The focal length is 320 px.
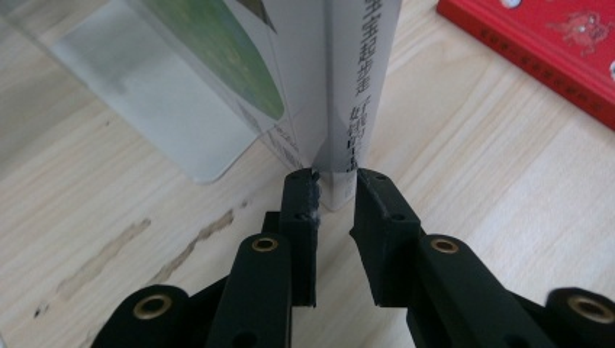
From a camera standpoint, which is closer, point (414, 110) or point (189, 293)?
point (189, 293)

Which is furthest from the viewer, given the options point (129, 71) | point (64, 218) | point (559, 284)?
point (129, 71)

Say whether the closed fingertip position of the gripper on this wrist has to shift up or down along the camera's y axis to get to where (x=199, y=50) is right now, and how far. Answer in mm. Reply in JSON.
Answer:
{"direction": "up", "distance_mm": 59}

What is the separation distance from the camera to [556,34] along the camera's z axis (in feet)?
0.483

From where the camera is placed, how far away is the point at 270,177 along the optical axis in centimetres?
14.2

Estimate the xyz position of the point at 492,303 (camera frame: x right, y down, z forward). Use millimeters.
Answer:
(32, 22, 53)

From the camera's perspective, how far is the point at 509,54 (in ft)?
0.504

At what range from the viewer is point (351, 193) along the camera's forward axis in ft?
0.398

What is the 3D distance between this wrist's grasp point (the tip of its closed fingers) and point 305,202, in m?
0.034

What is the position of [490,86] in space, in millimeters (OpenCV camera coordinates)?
(89, -43, 152)

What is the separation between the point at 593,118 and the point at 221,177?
171mm

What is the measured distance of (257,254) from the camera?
6.8 cm

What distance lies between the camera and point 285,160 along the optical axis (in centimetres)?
13.8

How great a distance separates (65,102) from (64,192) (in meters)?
0.052

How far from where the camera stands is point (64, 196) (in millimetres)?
145

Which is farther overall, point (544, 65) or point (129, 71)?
point (129, 71)

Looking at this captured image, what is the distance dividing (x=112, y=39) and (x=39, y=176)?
0.276 ft

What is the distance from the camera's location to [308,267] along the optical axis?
0.253 feet

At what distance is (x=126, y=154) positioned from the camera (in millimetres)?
151

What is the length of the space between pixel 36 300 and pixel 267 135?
11.7cm

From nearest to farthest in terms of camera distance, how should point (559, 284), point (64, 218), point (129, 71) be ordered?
point (559, 284), point (64, 218), point (129, 71)

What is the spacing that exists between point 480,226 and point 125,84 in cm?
18.5

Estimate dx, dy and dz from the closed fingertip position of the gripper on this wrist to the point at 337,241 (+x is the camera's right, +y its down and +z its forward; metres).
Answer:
(0.003, 0.020, 0.016)

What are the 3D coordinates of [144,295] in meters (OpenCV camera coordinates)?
(-0.031, 0.023, 0.060)

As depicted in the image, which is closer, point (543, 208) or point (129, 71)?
point (543, 208)

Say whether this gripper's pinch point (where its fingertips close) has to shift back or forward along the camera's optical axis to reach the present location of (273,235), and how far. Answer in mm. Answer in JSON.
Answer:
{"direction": "back", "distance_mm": 39}

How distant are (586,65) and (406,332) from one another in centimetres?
14.1
